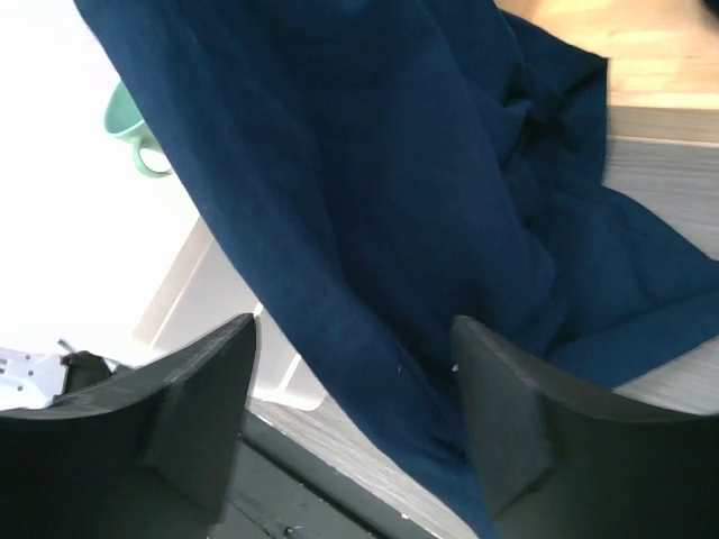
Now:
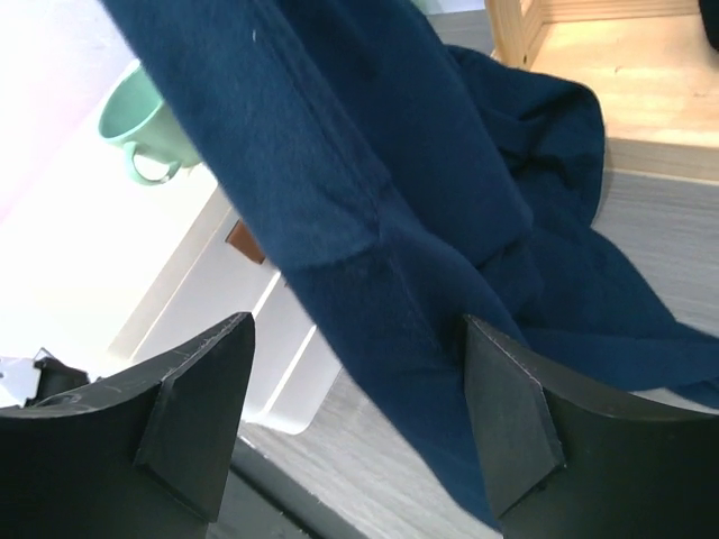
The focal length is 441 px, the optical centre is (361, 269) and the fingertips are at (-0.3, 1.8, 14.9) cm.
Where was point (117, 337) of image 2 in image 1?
[139, 323]
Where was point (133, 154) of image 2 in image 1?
[139, 147]
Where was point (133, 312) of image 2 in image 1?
[152, 300]
